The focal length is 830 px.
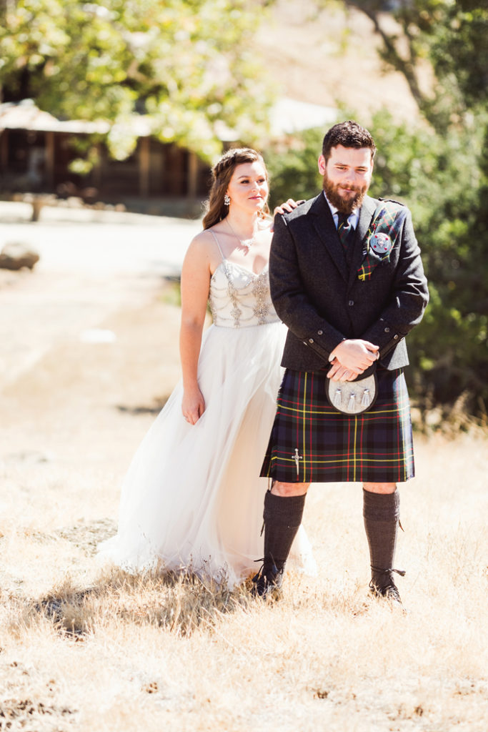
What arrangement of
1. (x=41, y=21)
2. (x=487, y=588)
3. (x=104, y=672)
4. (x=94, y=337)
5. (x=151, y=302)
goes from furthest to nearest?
(x=151, y=302) → (x=94, y=337) → (x=41, y=21) → (x=487, y=588) → (x=104, y=672)

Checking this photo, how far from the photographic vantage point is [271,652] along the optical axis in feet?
9.57

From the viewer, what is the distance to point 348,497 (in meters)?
4.94

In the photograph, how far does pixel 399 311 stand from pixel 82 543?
6.86 feet

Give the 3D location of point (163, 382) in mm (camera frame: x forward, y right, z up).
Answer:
(12438, -1213, -252)

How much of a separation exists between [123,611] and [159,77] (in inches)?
439

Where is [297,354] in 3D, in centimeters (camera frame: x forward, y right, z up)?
(326, 21, 5)

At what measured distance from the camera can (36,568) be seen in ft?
12.5

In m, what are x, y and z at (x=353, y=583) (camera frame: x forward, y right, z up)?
(3.53, 0.47, -0.93)

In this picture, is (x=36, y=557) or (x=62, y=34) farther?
(x=62, y=34)

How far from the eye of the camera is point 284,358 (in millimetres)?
3326

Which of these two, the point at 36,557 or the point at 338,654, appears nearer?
the point at 338,654

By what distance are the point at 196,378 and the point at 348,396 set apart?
0.89 m

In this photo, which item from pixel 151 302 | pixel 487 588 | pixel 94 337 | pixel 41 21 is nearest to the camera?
pixel 487 588

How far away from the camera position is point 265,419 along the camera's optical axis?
150 inches

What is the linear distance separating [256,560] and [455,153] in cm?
673

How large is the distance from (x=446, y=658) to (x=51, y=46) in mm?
12143

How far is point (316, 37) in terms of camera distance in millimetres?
50969

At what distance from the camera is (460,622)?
3.06 meters

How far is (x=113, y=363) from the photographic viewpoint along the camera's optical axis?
43.3 ft

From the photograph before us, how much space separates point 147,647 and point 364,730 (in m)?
0.87

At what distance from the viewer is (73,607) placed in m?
3.29
